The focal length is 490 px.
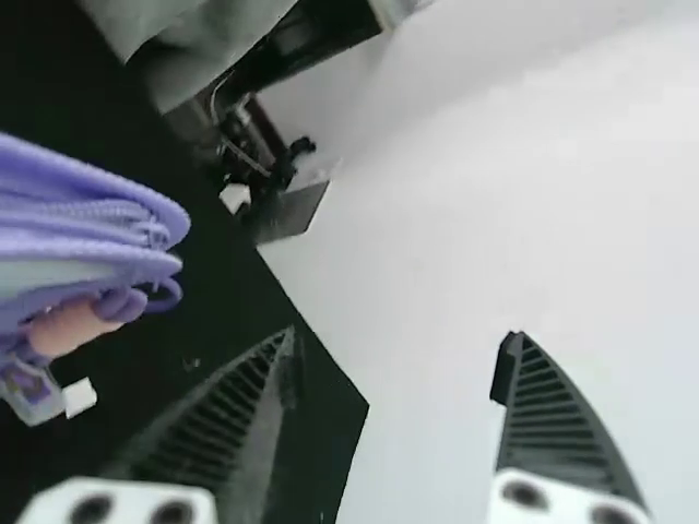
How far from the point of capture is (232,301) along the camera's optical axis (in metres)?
0.532

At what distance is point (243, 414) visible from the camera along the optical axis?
9.6cm

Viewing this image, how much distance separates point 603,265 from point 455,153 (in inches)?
18.69

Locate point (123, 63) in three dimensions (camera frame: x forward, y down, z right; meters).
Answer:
(0.484, -0.188, -0.213)

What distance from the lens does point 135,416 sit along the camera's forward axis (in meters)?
0.405

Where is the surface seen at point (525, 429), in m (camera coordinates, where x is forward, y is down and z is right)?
(0.101, 0.035, 0.037)

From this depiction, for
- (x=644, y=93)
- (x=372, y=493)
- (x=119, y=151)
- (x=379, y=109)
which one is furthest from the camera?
(x=379, y=109)

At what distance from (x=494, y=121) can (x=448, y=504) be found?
791mm

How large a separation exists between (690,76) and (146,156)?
869 millimetres

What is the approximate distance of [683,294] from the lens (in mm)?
551

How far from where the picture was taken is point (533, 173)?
2.828ft

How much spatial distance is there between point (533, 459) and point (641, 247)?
64.1cm

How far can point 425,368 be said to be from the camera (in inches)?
26.73

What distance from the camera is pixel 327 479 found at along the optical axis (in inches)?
23.02

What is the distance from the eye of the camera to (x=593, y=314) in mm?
594

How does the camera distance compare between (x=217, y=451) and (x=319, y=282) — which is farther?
(x=319, y=282)

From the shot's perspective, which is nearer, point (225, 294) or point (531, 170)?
point (225, 294)
